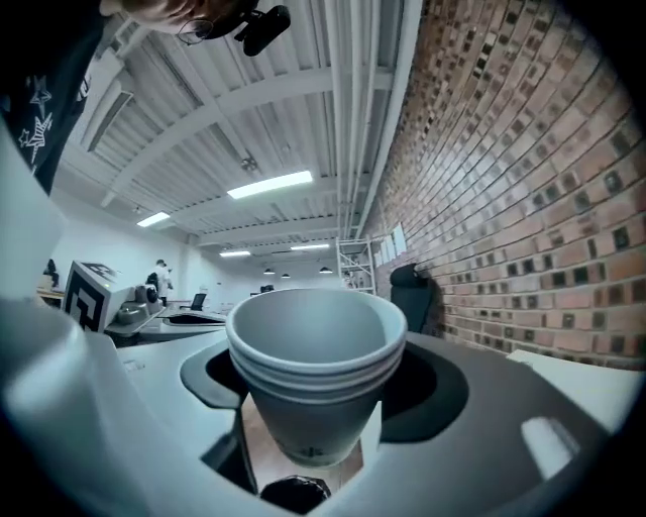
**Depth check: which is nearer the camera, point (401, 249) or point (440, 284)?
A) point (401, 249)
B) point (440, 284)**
B) point (440, 284)

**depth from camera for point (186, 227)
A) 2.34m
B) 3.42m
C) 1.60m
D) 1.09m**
B) 3.42m

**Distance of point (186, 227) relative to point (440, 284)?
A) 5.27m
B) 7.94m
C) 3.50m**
A) 5.27m

